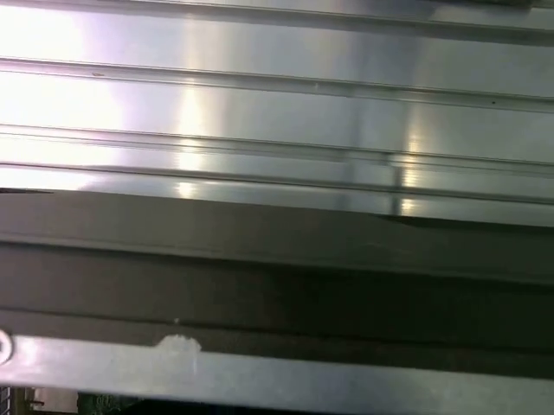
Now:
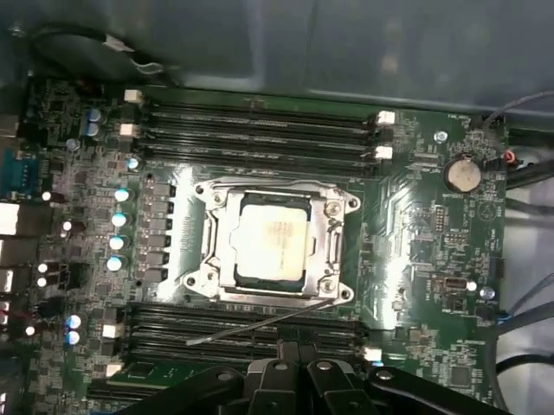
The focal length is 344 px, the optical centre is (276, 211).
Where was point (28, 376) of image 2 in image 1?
out of view
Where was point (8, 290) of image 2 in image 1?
out of view
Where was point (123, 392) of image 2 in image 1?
out of view
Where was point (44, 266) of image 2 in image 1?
out of view
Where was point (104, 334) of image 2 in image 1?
out of view
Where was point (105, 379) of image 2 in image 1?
out of view
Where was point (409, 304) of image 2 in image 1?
out of view
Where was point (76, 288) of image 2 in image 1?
out of view
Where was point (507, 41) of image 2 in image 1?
out of view
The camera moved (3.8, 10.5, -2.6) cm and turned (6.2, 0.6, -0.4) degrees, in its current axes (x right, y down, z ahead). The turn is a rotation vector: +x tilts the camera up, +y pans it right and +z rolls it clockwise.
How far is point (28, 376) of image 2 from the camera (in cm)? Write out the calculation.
Match in image 1: out of view, so can't triangulate
Depth ~ 20.8 cm
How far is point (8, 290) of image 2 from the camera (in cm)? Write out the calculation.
Match in image 1: out of view, so can't triangulate
Depth ~ 19.4 cm
